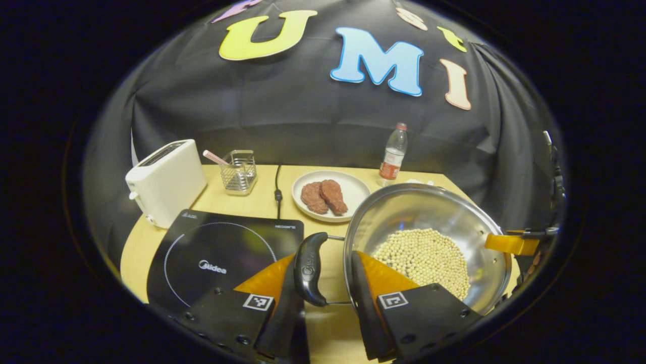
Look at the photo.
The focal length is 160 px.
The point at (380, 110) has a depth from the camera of 50.2 centimetres.
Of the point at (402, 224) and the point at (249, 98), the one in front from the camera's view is the point at (402, 224).
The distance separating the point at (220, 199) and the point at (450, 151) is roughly 97.7 centimetres.
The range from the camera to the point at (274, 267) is 11.1 centimetres.
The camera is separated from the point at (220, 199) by 39.7 centimetres.
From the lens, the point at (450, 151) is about 59.4 centimetres away.
